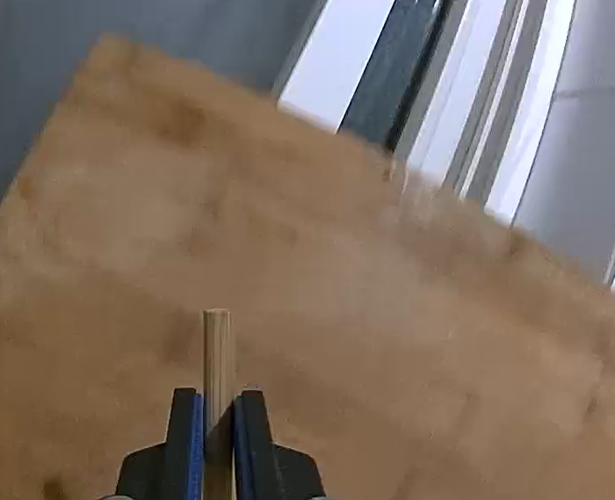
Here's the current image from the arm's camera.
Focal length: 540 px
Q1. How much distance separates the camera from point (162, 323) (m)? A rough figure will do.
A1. I'd estimate 0.22 m.

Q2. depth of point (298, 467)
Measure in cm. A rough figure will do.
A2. The camera is 9 cm from point (298, 467).

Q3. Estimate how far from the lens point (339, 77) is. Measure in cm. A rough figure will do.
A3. It's 29 cm away.

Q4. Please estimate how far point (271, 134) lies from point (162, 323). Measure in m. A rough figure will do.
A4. About 0.10 m.

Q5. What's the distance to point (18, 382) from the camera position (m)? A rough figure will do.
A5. Around 0.20 m.

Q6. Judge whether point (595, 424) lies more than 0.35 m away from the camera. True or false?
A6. false

